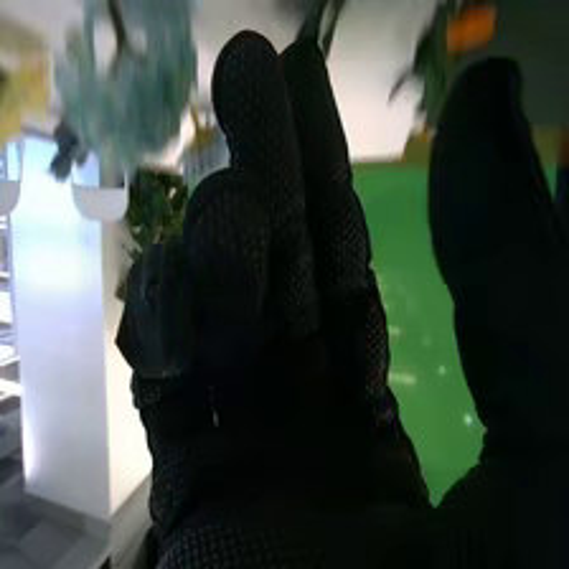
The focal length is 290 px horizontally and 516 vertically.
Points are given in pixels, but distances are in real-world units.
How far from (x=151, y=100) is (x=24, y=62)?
78mm

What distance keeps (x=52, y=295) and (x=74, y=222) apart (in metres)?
0.477

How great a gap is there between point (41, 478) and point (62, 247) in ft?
4.487

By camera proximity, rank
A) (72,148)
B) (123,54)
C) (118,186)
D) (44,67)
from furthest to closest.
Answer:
(118,186)
(72,148)
(44,67)
(123,54)

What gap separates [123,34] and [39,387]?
360.5 cm

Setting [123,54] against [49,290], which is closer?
[123,54]

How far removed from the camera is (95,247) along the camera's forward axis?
255.9 centimetres

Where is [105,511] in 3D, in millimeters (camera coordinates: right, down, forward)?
(-1783, 1267, 2788)

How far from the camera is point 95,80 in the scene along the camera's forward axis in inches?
3.51

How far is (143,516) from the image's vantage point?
3376 millimetres

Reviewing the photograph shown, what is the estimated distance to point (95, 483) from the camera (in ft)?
9.115

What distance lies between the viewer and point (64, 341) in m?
2.676

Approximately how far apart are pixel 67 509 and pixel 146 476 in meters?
0.742

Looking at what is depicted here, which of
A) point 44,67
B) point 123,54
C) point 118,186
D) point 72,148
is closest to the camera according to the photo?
point 123,54

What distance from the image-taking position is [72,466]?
9.151 ft

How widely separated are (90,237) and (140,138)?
118.47 inches

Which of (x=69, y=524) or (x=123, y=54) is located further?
(x=69, y=524)

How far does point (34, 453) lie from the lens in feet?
9.285

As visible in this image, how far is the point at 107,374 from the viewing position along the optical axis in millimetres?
2719

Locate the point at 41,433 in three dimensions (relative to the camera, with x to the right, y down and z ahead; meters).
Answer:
(-2.414, 0.835, 2.797)

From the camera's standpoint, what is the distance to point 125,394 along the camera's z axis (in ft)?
9.710

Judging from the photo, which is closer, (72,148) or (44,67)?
(44,67)

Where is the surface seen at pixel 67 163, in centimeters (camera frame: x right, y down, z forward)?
(-15.4, -4.7, 19.9)
